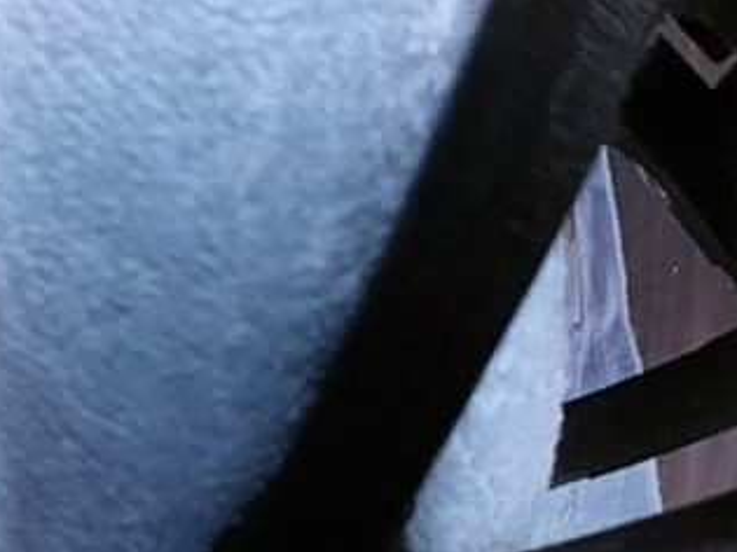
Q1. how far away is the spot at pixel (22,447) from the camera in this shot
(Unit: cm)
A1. Approximately 5.6 centimetres.

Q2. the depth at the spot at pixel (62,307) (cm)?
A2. Approximately 5.4 centimetres.

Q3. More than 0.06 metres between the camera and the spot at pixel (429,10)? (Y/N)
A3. N.

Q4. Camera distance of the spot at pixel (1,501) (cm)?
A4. Approximately 5.7 centimetres.

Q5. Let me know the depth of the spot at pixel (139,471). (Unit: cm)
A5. Approximately 5.6 centimetres.

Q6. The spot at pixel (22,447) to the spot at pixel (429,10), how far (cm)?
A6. Approximately 4.4 centimetres.

